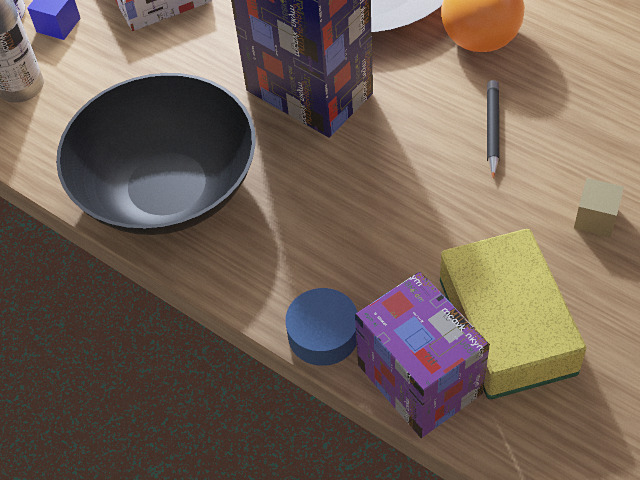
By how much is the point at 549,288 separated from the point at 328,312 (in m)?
0.164

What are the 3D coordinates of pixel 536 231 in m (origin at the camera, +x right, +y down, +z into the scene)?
(0.175, -0.007, 0.870)

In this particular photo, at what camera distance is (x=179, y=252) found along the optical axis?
878 millimetres

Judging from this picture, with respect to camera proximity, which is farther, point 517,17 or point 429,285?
point 517,17

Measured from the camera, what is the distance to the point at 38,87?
98.5cm

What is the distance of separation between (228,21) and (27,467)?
0.837m

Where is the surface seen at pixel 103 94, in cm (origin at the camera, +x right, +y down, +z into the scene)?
(-18.3, -12.3, 91.1)

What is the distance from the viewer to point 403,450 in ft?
2.604

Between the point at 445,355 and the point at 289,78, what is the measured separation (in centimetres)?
30.4

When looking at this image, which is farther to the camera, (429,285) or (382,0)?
(382,0)

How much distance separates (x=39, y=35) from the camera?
3.383ft

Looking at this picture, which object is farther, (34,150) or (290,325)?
(34,150)

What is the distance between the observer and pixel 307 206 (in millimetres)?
897

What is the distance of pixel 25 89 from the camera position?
97.4 centimetres

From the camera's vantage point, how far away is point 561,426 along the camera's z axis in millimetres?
773

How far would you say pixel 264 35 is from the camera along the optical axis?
0.889 meters

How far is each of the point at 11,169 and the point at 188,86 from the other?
0.172 m
